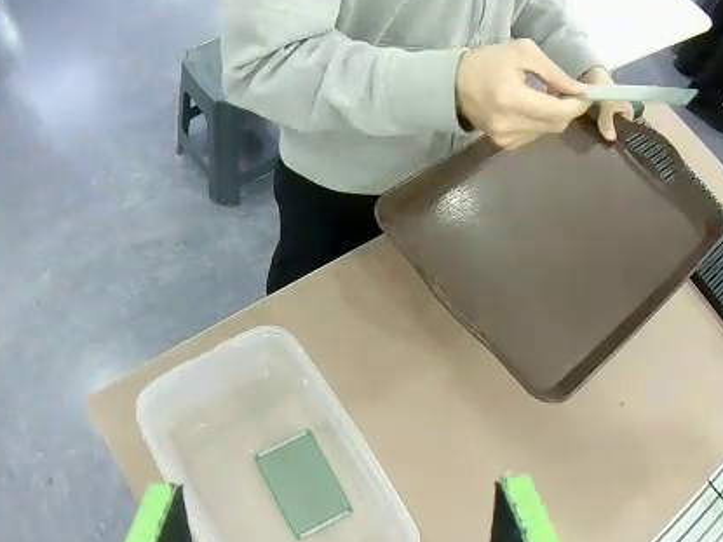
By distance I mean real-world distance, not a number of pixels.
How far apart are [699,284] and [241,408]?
76.7 centimetres

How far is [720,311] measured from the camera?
94.6 centimetres

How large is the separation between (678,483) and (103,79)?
218.0 centimetres

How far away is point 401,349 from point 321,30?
1.411ft

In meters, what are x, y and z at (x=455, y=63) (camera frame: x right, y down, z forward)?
(0.088, -0.193, 0.559)

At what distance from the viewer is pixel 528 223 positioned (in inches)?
30.25

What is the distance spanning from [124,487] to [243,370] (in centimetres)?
97.7

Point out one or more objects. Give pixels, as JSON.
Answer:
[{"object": "clear tub", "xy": [201, 403]}]

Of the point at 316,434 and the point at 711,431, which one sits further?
the point at 711,431

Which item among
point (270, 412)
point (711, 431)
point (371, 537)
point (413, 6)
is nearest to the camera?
point (413, 6)

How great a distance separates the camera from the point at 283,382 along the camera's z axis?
2.617 ft

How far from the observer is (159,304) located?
5.722 ft

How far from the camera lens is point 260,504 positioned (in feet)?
2.371

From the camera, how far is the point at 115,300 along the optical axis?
1.727 metres

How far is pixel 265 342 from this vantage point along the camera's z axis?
734mm

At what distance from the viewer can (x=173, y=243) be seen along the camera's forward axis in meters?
1.839

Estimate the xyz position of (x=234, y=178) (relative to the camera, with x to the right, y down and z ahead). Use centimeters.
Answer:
(-37.6, -27.6, 182.9)

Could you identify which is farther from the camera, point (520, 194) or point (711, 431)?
point (711, 431)
